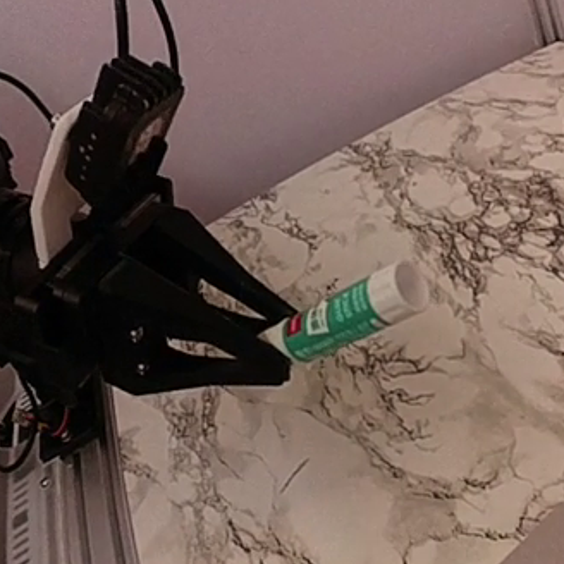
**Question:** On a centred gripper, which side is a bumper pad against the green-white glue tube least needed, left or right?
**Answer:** Left.

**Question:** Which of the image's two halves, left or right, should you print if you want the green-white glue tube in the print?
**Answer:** Right.

